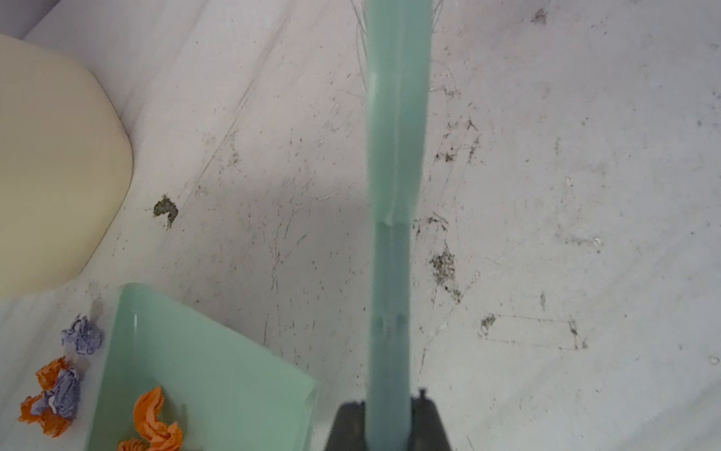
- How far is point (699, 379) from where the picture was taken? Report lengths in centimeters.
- 20.2 cm
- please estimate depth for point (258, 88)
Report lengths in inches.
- 13.5 in
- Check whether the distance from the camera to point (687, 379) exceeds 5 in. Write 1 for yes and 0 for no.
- 1
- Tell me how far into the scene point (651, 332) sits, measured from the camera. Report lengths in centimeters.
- 21.1 cm
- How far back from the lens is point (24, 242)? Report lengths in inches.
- 15.1 in
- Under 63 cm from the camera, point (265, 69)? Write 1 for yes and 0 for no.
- 1
